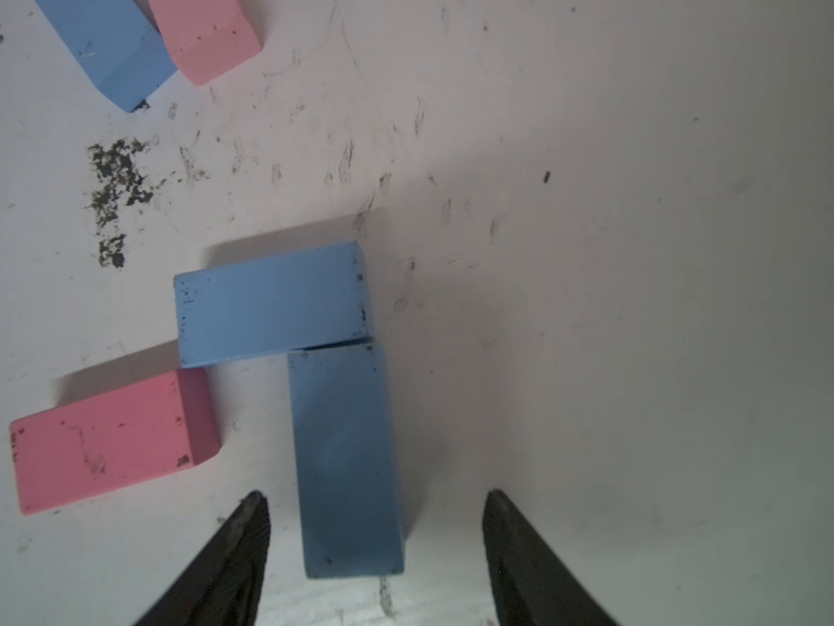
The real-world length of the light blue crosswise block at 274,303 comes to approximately 6 cm.
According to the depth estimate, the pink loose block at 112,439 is 11 cm from the camera.
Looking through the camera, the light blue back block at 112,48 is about 12 cm away.
